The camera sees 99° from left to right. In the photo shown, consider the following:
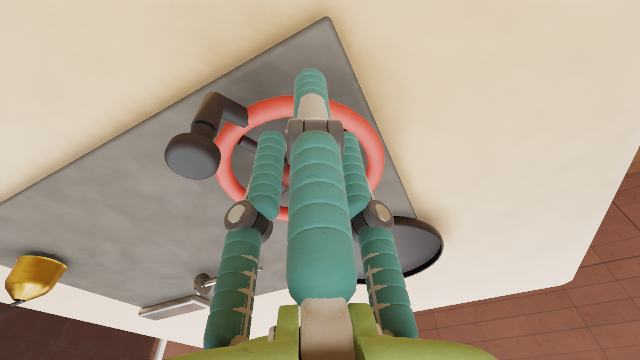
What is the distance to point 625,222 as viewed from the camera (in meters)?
1.966

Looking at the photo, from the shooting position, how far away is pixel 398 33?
0.209 meters

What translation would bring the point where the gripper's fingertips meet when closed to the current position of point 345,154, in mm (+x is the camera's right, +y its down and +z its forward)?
(17, 8, 1)

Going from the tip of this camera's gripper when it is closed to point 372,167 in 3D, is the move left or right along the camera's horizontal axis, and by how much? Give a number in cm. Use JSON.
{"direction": "right", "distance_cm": 5.3}

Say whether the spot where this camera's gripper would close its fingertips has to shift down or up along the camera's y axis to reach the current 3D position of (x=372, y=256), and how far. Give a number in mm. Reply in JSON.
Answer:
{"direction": "down", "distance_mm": 48}

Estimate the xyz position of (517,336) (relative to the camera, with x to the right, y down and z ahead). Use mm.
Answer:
(1345, 1066, 1872)

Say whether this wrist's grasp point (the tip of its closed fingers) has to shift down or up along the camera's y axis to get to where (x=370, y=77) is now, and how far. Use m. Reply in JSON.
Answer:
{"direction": "up", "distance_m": 0.068}

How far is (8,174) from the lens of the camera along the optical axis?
0.988 feet

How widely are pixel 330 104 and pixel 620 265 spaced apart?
267.0 centimetres

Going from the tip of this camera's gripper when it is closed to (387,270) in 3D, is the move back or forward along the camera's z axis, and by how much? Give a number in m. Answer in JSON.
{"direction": "back", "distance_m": 0.033}

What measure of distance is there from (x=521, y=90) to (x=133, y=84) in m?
0.340

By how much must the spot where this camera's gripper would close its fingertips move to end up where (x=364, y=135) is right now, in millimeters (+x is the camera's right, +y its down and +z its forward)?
(41, -16, 93)

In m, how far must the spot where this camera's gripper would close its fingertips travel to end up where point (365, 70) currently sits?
0.130

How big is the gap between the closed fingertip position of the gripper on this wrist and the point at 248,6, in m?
0.127

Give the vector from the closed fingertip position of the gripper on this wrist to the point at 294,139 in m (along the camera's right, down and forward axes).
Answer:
(-0.002, 0.009, -0.054)

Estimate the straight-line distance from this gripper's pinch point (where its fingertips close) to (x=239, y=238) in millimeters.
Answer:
56

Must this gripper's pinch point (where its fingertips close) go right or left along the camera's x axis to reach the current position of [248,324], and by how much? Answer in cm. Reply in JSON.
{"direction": "left", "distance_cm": 1.8}

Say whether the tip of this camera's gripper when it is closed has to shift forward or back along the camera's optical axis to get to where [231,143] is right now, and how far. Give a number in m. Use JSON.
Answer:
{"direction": "forward", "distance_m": 0.094}

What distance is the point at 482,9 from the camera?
0.652ft

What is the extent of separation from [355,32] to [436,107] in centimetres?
10.7
